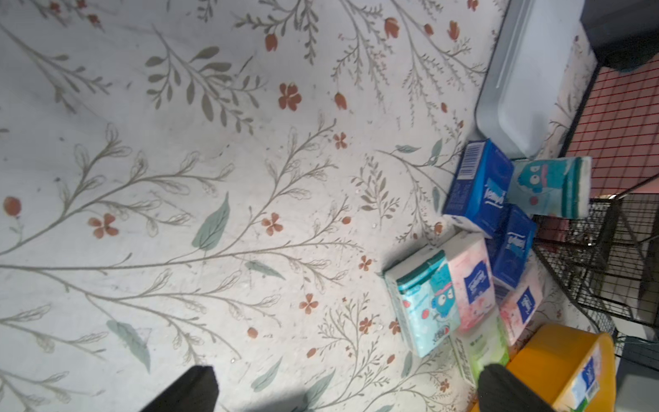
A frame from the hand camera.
Tell me the distance from the viewpoint to point [545, 299].

37.8 centimetres.

What distance separates the dark blue packet at [482, 191] from the camera?

24.8 centimetres.

Does point [506, 112] lie farther from the camera than point [647, 2]?

No.

Which has the larger distance to the camera, point [474, 403] or point [259, 391]?

Point [474, 403].

Quick one: depth of point [422, 79]?

24.4 centimetres.

